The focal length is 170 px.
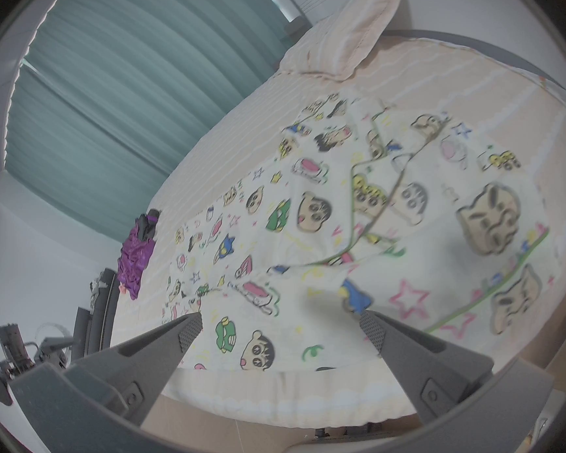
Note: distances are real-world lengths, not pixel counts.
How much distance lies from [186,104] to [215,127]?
0.488 metres

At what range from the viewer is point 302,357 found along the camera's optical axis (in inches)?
4.73

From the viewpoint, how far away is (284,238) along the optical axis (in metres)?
0.198

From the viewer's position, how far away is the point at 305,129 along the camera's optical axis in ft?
0.921

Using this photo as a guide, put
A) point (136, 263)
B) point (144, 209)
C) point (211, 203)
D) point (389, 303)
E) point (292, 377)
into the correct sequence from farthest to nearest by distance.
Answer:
1. point (144, 209)
2. point (136, 263)
3. point (211, 203)
4. point (292, 377)
5. point (389, 303)

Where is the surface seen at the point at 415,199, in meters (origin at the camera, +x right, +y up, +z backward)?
(0.124, 0.026, -0.134)

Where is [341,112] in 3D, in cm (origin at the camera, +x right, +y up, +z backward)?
(9.9, 19.1, -24.5)

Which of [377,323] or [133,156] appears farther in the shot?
[133,156]

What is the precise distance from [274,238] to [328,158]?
13.4 centimetres

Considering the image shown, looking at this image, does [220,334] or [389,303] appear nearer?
[389,303]

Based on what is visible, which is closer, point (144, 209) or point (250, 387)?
point (250, 387)

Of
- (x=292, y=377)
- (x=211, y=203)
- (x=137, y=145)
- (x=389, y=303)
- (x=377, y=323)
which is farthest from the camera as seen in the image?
(x=137, y=145)

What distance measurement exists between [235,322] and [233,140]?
0.577m

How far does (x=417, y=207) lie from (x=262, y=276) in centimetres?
17.1

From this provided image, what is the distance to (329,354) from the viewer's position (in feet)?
0.362

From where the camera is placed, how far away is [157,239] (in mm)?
585

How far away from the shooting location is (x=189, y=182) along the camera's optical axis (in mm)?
649

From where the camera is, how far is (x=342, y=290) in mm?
128

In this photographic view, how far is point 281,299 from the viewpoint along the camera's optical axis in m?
0.158

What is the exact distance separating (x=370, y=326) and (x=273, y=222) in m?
0.175

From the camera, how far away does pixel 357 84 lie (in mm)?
297

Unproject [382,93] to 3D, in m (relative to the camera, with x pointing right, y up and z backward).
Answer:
(0.186, 0.245, -0.238)

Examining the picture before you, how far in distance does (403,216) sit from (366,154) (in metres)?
0.095
